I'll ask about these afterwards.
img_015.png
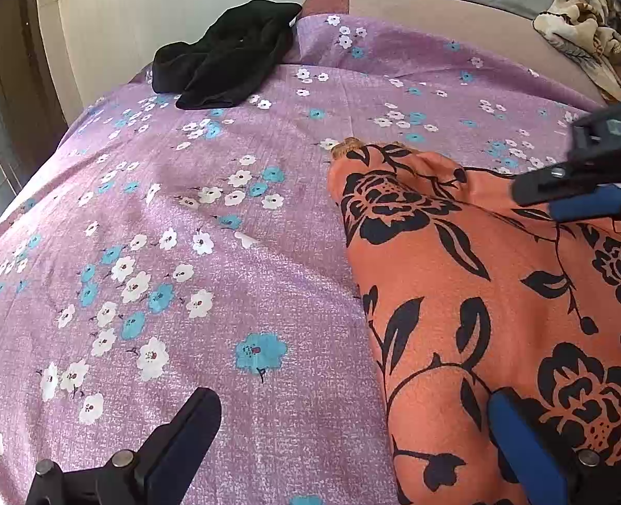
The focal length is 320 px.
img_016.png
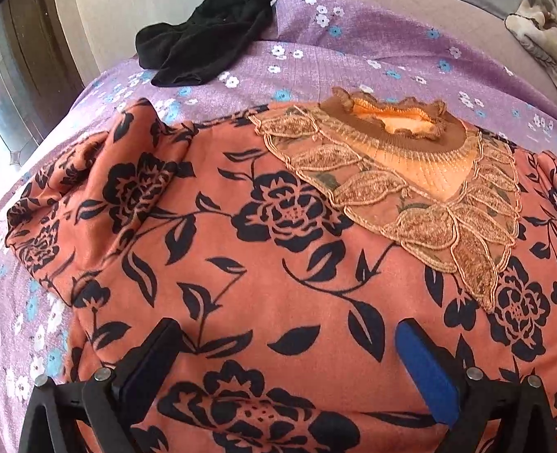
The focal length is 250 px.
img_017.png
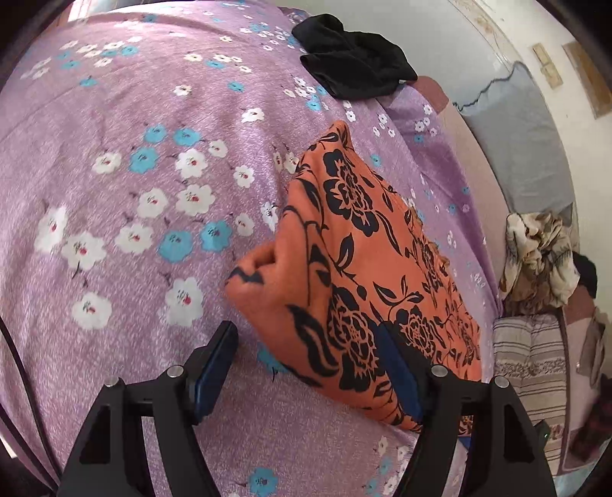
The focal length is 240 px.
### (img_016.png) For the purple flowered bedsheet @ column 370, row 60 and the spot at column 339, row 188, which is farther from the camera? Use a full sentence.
Between the purple flowered bedsheet @ column 370, row 60 and the spot at column 339, row 188, the one lying at greater depth is the purple flowered bedsheet @ column 370, row 60.

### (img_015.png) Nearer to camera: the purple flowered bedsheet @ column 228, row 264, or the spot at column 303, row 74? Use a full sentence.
When the purple flowered bedsheet @ column 228, row 264 and the spot at column 303, row 74 are compared by distance to the camera, the closer is the purple flowered bedsheet @ column 228, row 264.

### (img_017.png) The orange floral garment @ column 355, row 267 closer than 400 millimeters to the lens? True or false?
true

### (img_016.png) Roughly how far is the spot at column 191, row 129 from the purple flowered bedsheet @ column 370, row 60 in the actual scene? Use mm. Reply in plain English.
Straight-line distance, the spot at column 191, row 129 to the purple flowered bedsheet @ column 370, row 60: 298 millimeters.

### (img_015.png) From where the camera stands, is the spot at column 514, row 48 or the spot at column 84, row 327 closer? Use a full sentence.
Comparing the spot at column 514, row 48 and the spot at column 84, row 327, the smaller distance from the camera belongs to the spot at column 84, row 327.

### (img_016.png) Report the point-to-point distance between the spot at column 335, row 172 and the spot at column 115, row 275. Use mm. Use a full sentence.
The spot at column 335, row 172 and the spot at column 115, row 275 are 158 millimeters apart.

